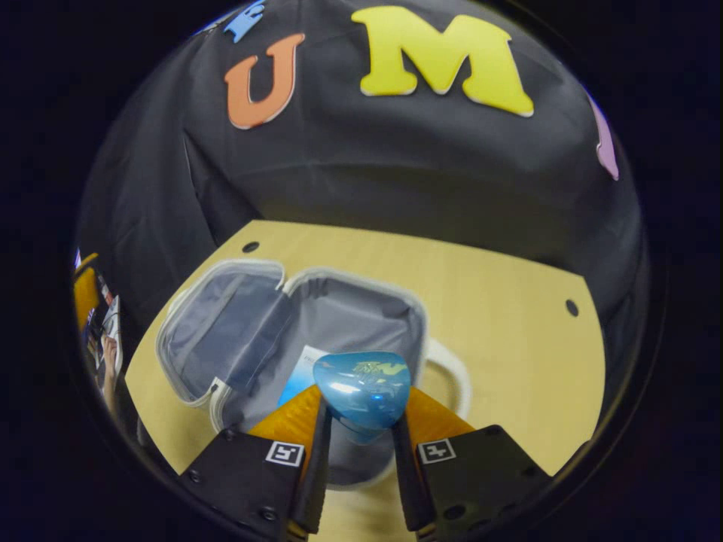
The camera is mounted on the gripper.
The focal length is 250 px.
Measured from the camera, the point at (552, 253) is 51 centimetres away.
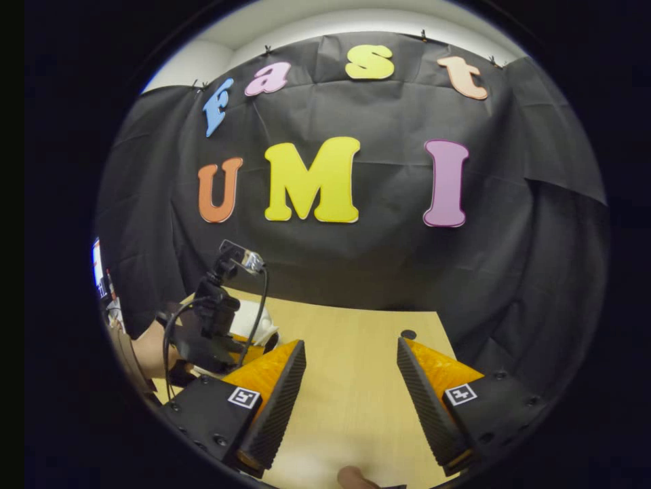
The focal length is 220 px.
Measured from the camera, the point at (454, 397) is 6 centimetres away.
